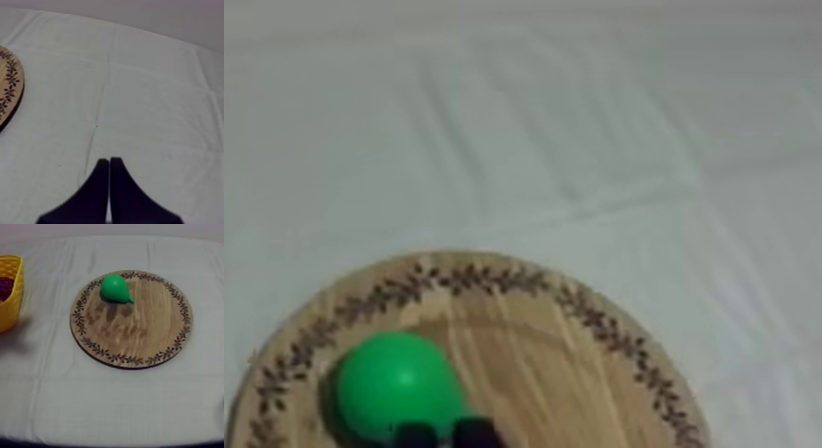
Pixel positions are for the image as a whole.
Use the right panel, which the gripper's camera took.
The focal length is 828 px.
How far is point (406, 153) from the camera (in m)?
0.644
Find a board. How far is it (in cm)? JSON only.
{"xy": [582, 438], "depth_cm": 51.9}
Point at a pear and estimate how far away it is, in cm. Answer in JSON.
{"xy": [397, 387], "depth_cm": 46.4}
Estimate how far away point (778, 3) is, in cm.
88.5
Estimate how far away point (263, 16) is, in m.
0.663
